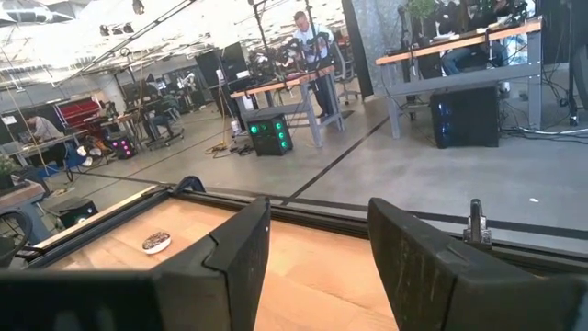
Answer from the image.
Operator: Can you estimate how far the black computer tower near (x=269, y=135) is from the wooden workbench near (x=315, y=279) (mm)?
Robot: 3487 mm.
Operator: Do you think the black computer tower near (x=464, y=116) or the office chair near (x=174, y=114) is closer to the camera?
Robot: The black computer tower.
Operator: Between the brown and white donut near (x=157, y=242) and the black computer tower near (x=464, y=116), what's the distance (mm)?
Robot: 2686 mm.
